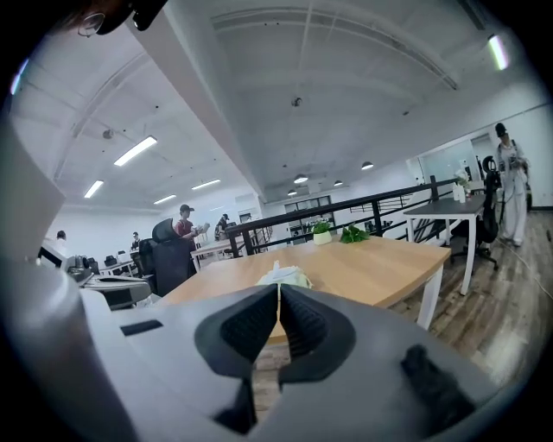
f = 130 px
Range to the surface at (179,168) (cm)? Roughly 409 centimetres.
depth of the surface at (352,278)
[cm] Roughly 39 centimetres.
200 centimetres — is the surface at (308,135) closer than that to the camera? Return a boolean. False
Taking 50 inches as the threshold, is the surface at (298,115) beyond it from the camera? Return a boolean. True
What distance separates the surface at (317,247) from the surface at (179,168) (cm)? Roughly 562 centimetres.
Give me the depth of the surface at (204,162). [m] Roughly 4.31 metres.
